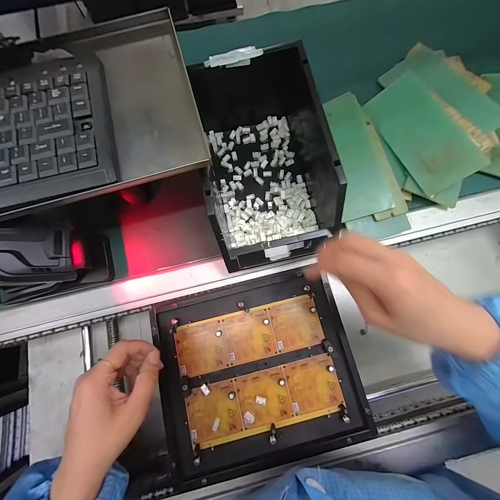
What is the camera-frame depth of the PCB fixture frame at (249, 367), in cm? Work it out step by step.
Opposite edges: (162, 413), (354, 359)
True span parallel to the image plane ≈ 28.3 cm
Span in the image = √((354 - 162)² + (413 - 359)²) = 199 px
Focal length ≈ 220 px
Distance = focal length · true span / span in the image = 220 · 28.3 / 199 = 31.3 cm
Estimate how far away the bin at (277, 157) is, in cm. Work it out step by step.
Opposite edges: (260, 54), (308, 255)
True span parallel to the image plane ≈ 29.4 cm
Span in the image = √((308 - 260)² + (255 - 54)²) = 207 px
Distance = focal length · true span / span in the image = 220 · 29.4 / 207 = 31.2 cm
